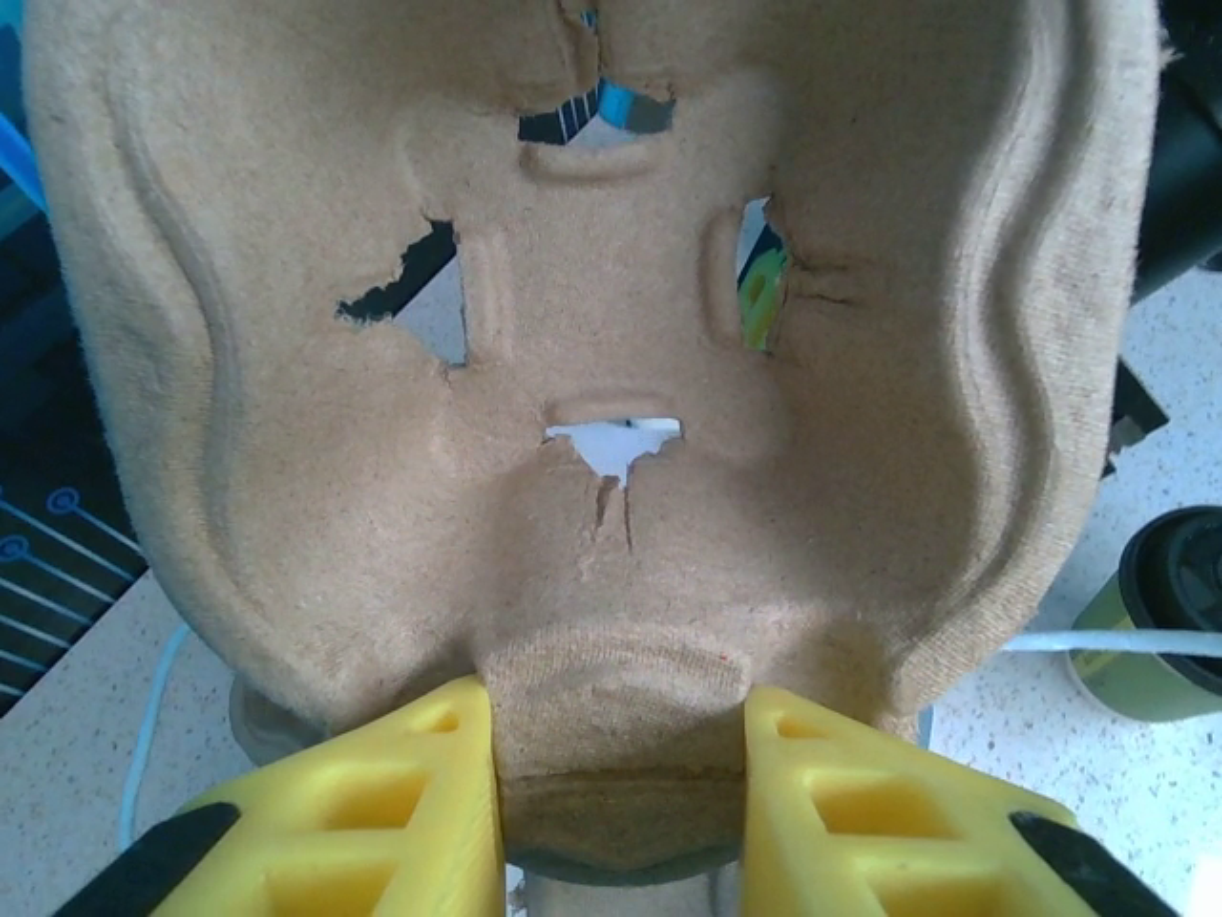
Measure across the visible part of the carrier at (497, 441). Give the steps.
True size ≈ 10.6 cm
Edge pixels: (109, 441), (1106, 441)
Apparent size = 1106 − 109 = 997 px
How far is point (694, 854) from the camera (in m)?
0.088
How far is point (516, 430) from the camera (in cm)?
12.1
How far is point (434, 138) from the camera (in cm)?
10.2
